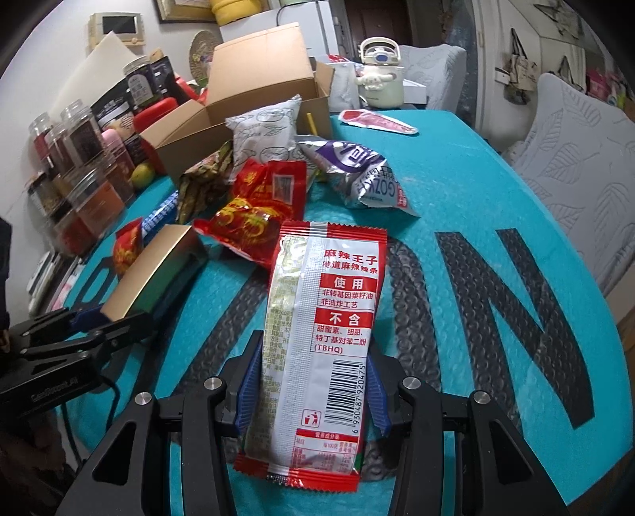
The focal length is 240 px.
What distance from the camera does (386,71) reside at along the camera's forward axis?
388mm

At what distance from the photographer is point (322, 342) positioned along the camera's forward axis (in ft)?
0.341

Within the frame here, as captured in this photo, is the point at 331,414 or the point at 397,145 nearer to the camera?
the point at 331,414

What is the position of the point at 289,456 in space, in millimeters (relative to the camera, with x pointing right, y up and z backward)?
(-10, -81, -84)

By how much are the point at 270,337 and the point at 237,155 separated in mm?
184

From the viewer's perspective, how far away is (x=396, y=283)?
0.514 feet

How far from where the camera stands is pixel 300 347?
0.341ft

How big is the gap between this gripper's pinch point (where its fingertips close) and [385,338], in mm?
42

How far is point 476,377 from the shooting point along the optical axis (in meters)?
0.103

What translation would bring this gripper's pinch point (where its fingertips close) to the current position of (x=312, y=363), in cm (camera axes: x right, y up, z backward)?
(-0.1, -0.3, 2.9)

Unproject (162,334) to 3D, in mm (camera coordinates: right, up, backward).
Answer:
(-116, -49, -161)

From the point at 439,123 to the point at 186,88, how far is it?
52.8 centimetres

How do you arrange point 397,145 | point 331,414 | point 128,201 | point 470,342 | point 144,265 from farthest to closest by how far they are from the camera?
point 128,201 > point 397,145 > point 144,265 > point 470,342 > point 331,414

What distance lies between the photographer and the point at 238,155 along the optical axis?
20.9cm

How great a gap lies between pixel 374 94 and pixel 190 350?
23.30 inches

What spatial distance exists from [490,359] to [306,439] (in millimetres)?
109

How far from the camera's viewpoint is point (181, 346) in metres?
0.152

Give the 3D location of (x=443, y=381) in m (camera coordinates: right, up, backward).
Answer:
(0.071, -0.059, -0.108)

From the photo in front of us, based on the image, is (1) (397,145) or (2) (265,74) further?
(2) (265,74)

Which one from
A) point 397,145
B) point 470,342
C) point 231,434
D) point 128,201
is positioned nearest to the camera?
point 231,434

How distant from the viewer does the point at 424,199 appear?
211mm

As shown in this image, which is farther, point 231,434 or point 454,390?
point 454,390

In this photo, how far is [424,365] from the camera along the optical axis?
0.117m

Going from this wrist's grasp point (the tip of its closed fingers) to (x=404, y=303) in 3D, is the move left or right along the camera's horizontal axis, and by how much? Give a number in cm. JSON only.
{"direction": "right", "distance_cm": 5.7}

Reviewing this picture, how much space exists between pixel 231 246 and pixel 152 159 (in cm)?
39.8

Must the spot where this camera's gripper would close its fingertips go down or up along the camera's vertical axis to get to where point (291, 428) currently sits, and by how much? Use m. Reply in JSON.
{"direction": "down", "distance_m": 0.031}

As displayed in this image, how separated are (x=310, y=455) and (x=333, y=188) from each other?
0.207 metres
